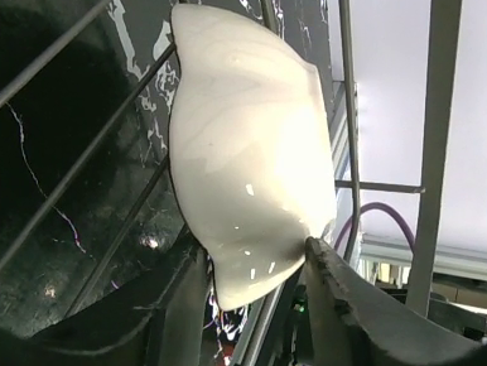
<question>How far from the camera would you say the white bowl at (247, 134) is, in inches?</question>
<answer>I'd estimate 5.0 inches.</answer>
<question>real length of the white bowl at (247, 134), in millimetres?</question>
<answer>It comes to about 84 millimetres.</answer>
